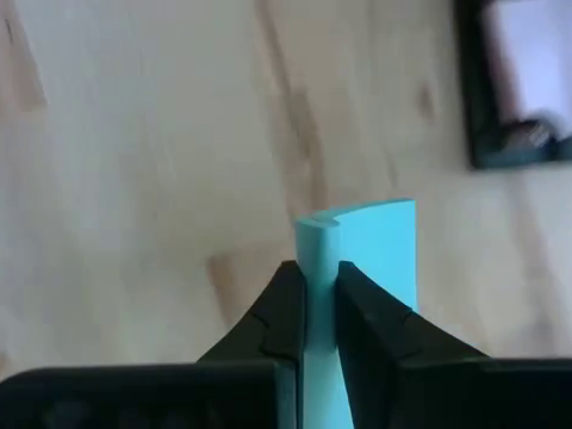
Prompt: What's the distance to the surface at [317, 132] from the camera position? Answer in a sentence.
Response: It's roughly 186 millimetres from the lens.

Prompt: Find the depth of the surface at [173, 278]. Tell me briefly.
Response: Roughly 175 millimetres from the viewpoint.

Prompt: depth from camera for the surface at [8, 370]
Tell me briefly.
Response: Estimated at 163 millimetres.

Prompt: Less than 300 millimetres from the camera: is that where the surface at [63, 360] is? Reply YES or NO.
Response: YES

Prompt: Calculate the distance from the surface at [341, 145] to the surface at [383, 197]. Tell me briefly.
Response: About 33 millimetres.

Prompt: Roughly how far is the surface at [317, 132] from the surface at [63, 360] in the actual scene? Tell me briefly.
Response: Approximately 152 millimetres.

